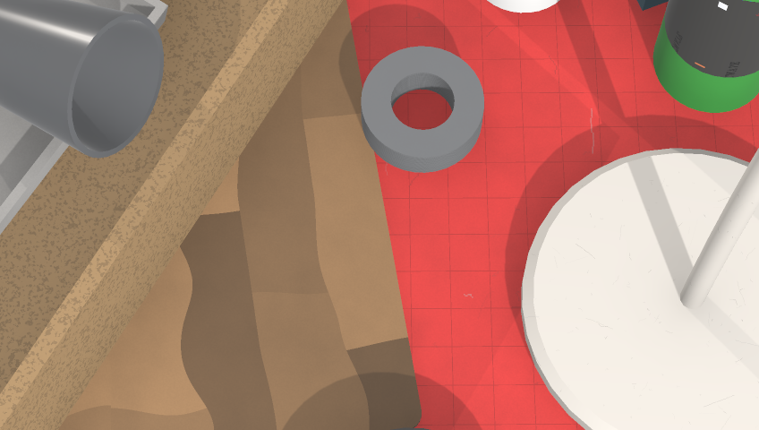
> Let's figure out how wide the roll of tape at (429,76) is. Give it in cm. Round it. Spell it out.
Six centimetres
